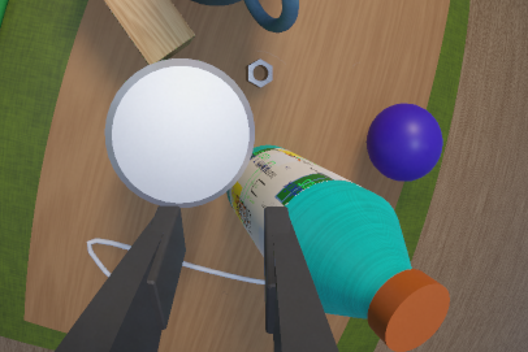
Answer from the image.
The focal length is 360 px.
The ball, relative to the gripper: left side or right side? right
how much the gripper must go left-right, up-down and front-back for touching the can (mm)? left 26 millimeters, up 4 millimeters, forward 70 millimeters
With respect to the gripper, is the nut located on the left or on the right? right
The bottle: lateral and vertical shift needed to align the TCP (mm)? right 46 millimeters, down 29 millimeters
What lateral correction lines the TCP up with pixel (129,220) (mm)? left 91 millimeters
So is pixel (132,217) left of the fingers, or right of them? left
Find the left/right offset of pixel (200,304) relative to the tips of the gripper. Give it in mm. left 38 millimeters
